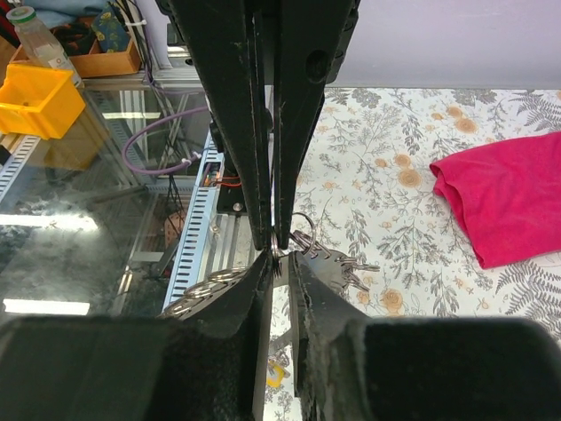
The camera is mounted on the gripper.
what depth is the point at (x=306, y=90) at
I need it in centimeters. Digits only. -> 10.9
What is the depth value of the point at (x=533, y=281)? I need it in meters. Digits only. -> 0.475
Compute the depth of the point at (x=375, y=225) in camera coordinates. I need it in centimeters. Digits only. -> 53.8
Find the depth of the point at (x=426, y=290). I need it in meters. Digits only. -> 0.475
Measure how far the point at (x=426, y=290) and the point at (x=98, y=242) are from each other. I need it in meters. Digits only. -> 0.495
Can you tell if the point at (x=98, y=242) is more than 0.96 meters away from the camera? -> No
